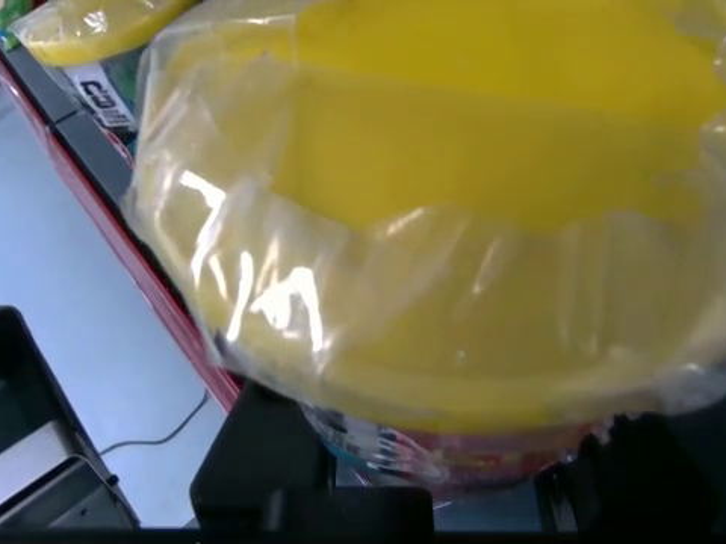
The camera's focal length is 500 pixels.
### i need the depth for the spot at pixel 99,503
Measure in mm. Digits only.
469

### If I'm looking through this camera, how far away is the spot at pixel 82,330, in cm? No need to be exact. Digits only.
156

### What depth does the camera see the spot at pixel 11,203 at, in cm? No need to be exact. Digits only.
197

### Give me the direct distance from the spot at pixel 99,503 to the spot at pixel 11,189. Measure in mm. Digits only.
2011

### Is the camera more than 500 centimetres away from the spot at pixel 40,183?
no

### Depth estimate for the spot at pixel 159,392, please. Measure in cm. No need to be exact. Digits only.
139

